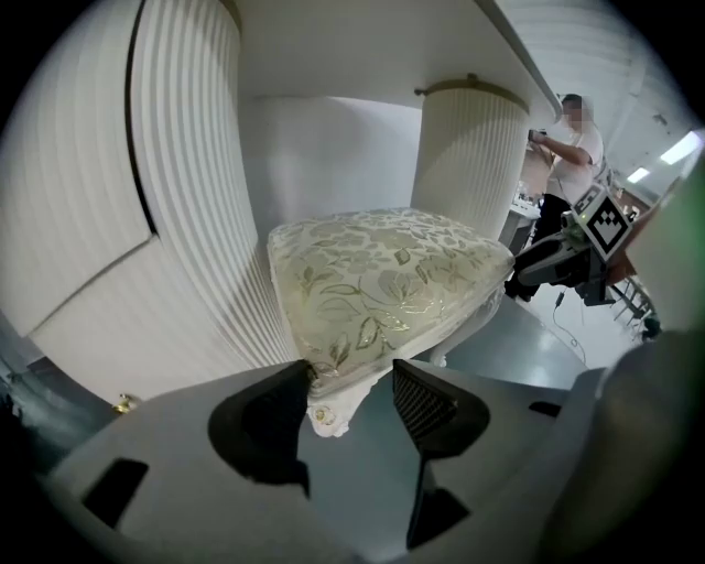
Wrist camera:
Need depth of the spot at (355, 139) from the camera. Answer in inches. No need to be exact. About 16 inches
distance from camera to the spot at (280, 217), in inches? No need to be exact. About 18 inches
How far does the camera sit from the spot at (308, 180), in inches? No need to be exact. About 17 inches
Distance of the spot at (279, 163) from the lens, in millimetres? About 370 millimetres
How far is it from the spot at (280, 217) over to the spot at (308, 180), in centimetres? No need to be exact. About 14 centimetres
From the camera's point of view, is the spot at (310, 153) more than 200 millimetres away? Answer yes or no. Yes
